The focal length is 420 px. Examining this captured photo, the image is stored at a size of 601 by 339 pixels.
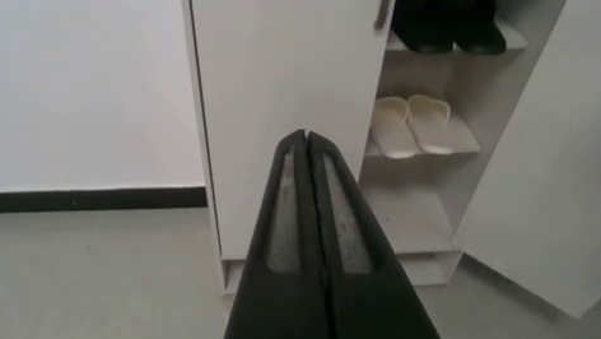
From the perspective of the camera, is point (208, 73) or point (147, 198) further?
point (147, 198)

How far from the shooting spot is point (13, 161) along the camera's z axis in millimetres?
1058

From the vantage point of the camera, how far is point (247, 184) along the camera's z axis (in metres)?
0.777

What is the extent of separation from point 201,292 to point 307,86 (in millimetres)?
647

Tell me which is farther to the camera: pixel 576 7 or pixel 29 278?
pixel 29 278

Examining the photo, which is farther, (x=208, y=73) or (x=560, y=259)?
(x=560, y=259)

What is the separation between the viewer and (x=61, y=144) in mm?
1038

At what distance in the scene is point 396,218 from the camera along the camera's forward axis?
1056 millimetres

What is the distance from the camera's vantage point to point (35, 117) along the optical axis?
3.206 feet

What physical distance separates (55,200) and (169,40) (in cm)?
61.9

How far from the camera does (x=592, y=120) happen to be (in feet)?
2.263

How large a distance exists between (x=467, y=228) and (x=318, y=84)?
1.716 ft

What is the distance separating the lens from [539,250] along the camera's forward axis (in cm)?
86.8

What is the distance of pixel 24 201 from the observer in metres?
1.139

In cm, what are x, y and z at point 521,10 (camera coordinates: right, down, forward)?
(38.7, -28.0, 75.5)

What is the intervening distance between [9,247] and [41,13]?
2.140 ft

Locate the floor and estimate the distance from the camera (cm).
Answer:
(57, 286), 102.4 cm

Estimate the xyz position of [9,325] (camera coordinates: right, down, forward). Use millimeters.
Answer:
(-692, 371, 947)
